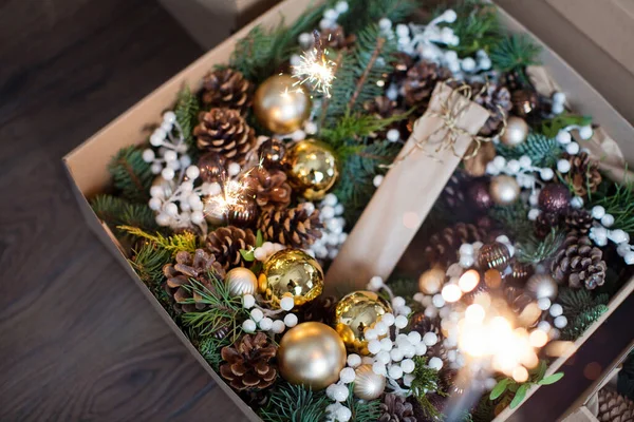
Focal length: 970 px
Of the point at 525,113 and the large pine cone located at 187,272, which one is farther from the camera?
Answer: The point at 525,113.
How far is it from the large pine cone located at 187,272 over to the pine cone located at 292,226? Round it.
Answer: 11cm.
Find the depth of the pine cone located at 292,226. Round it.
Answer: 88cm.
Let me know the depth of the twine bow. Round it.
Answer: 92cm.
